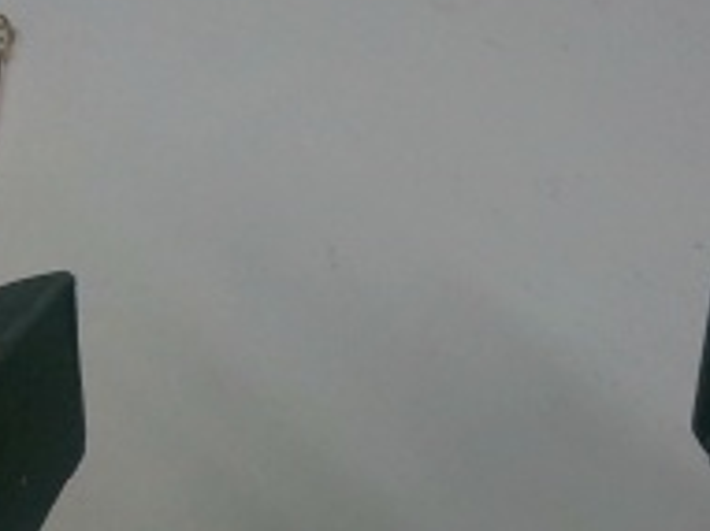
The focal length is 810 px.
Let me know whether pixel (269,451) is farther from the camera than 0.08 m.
Yes

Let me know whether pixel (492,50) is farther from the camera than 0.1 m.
Yes

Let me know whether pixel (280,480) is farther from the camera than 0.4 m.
No

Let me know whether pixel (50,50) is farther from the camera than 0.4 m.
No

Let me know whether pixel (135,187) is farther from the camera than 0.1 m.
Yes

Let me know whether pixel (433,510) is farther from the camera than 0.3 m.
No

